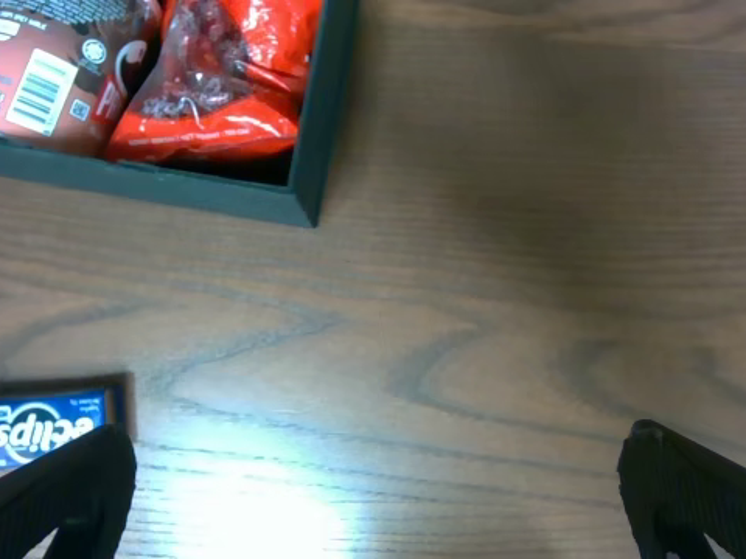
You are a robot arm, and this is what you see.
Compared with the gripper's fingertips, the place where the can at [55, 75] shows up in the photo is higher.
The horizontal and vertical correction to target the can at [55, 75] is 0.151m to the left and 0.060m up.
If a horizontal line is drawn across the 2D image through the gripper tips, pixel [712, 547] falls below it.
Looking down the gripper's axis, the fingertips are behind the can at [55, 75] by 0.182m.
